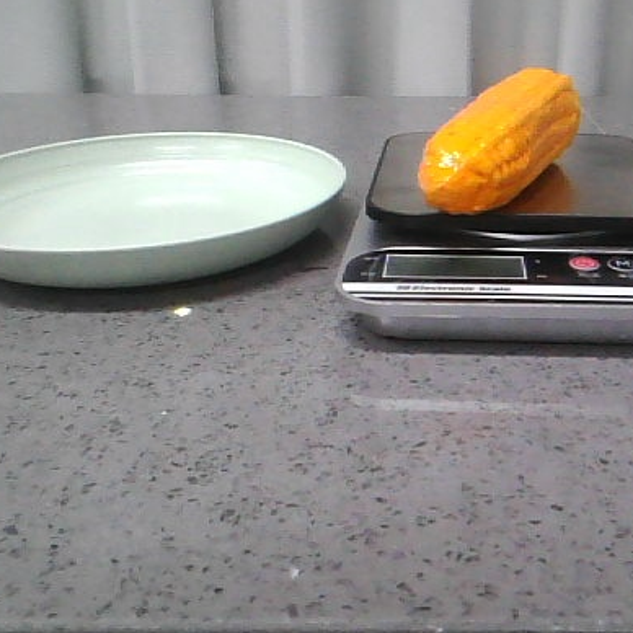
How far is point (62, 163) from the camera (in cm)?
45.9
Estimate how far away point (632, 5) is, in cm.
78.9
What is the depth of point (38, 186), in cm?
44.7
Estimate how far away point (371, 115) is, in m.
0.85
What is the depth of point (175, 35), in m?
0.74
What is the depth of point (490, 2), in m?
0.81
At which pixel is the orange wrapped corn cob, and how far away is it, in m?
(501, 136), 0.310 m
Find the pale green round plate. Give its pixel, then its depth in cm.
(35, 214), 42.5 cm
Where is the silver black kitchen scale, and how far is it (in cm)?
(527, 225), 32.3 cm
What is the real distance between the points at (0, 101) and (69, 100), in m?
0.06
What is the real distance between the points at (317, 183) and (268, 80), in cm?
40.8
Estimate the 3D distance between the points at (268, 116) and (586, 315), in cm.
61.5
